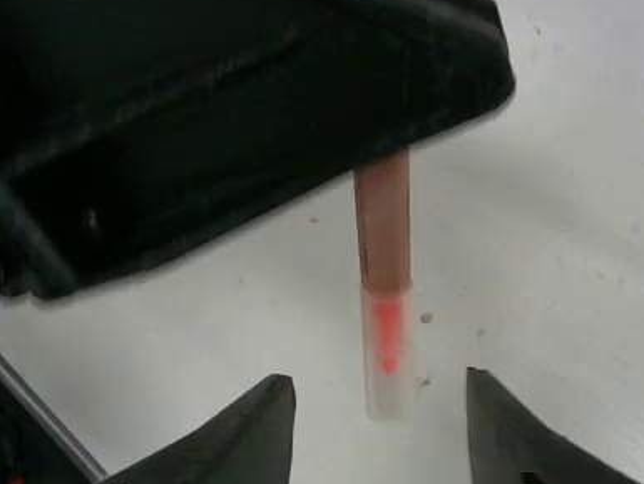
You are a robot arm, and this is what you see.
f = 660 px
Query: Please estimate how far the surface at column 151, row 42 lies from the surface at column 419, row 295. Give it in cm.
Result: About 18.0 cm.
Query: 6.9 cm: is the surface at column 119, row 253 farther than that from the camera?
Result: Yep.
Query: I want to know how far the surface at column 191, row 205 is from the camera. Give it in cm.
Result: About 11.7 cm.
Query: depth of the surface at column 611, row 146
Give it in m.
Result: About 0.215 m.
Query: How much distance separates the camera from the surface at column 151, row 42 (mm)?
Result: About 106 mm.
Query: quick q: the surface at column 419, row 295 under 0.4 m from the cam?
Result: Yep.
